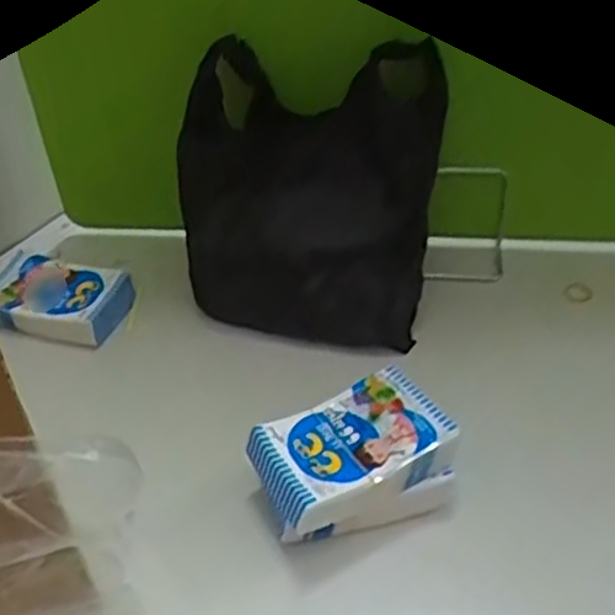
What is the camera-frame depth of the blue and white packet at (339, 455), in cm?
50.4
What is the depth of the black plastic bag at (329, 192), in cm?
61.0
